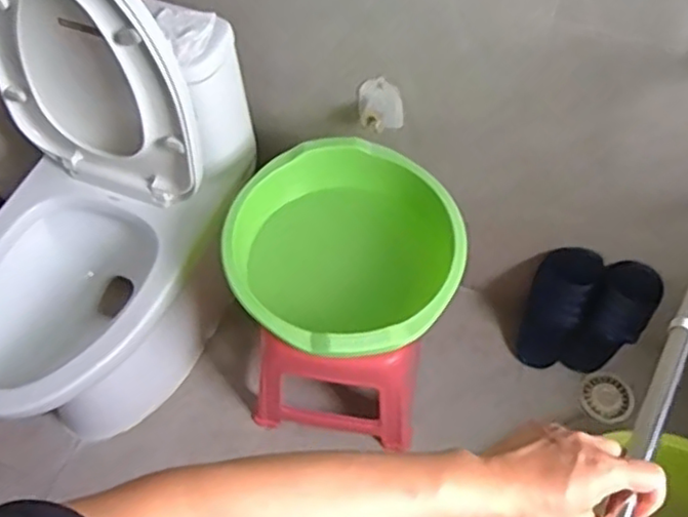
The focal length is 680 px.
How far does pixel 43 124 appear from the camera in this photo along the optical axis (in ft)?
3.898

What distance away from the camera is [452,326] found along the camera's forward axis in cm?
152.7

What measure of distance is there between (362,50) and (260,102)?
0.832 ft

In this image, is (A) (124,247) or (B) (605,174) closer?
(B) (605,174)

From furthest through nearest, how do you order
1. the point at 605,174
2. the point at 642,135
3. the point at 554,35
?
1. the point at 605,174
2. the point at 642,135
3. the point at 554,35

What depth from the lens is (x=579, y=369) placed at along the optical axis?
1467mm

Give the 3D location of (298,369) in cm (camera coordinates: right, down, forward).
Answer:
(-8.0, 19.6, 119.6)

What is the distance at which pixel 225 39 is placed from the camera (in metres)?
1.076

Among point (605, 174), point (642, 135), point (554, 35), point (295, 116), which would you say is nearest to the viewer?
point (554, 35)

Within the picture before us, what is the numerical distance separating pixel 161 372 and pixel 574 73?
0.949 m

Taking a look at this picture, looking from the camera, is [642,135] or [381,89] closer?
[642,135]

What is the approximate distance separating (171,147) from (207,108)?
0.317ft

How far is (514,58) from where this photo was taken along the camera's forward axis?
3.314 feet

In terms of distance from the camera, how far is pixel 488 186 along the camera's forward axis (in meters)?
1.248

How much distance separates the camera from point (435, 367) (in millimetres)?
1555

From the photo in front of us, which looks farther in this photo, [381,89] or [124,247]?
[124,247]

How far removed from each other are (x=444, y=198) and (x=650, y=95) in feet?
1.139

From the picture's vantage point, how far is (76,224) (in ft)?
4.175

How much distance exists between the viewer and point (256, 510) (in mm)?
356

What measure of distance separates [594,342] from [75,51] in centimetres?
111.6

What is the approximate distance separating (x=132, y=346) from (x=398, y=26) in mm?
665

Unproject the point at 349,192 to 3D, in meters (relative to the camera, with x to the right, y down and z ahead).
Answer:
(0.009, -0.117, 1.192)

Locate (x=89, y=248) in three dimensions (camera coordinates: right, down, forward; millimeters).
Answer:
(-491, -19, 1307)
